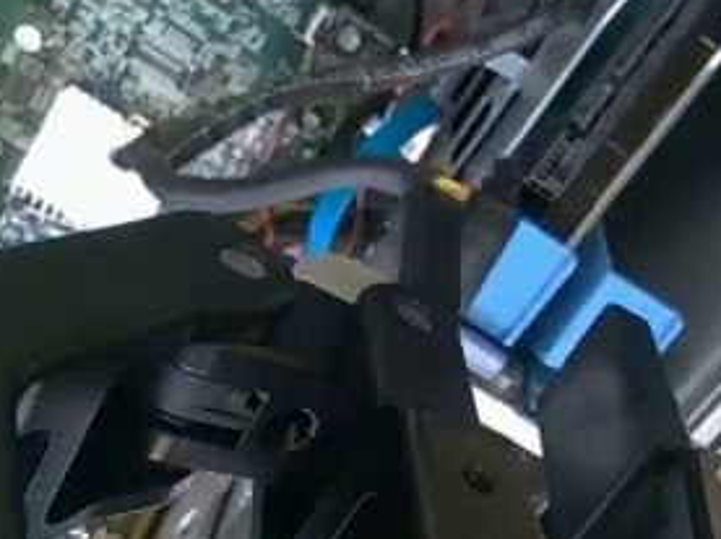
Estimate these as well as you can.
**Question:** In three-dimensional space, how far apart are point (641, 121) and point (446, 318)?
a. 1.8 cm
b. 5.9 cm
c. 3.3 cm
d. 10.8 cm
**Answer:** d

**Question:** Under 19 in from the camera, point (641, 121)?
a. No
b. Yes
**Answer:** b

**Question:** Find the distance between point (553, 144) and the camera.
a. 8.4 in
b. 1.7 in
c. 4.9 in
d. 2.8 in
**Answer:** a

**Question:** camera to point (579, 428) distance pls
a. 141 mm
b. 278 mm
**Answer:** a

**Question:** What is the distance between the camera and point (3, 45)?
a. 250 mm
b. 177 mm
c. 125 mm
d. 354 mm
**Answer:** d

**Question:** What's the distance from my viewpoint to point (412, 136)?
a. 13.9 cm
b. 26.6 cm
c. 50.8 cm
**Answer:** b

